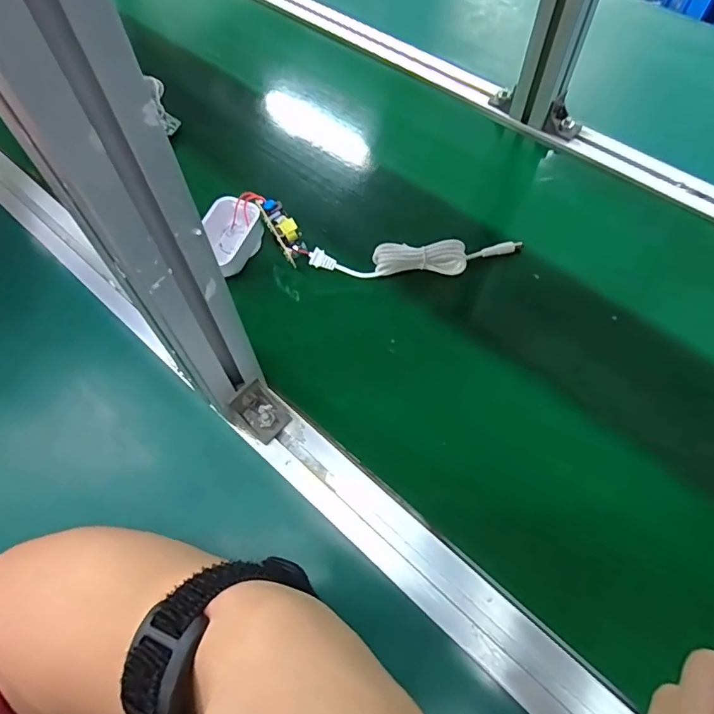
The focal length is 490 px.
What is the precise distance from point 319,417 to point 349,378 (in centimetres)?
3.9

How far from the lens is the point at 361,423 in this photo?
15.76 inches

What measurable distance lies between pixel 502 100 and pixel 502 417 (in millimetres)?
368

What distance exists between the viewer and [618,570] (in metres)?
0.36

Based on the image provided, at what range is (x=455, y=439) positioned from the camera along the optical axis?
417mm

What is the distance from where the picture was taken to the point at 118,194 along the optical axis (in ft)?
0.61

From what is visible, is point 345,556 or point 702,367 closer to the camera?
point 345,556

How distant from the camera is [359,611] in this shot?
1.060 ft

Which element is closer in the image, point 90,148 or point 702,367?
point 90,148

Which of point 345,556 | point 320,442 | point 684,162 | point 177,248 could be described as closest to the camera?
point 177,248

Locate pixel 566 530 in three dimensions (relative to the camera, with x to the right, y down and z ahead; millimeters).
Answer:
(165, 137, 384)

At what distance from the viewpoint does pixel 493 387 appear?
0.42 metres

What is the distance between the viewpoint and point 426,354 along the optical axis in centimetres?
41.5

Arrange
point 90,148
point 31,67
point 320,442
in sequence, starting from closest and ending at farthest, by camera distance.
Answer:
point 31,67 < point 90,148 < point 320,442

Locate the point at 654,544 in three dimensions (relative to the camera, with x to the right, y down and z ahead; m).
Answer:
(0.215, 0.136, 0.352)

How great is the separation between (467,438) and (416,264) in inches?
6.21

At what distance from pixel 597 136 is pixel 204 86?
48.5 centimetres

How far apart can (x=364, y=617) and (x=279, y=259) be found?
30.3cm

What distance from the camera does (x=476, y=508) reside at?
1.346 feet

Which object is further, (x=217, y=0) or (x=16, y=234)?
(x=217, y=0)

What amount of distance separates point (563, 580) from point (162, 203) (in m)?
0.38

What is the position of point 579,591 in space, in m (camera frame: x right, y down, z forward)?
(0.167, 0.176, 0.365)

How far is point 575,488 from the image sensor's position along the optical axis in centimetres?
39.1
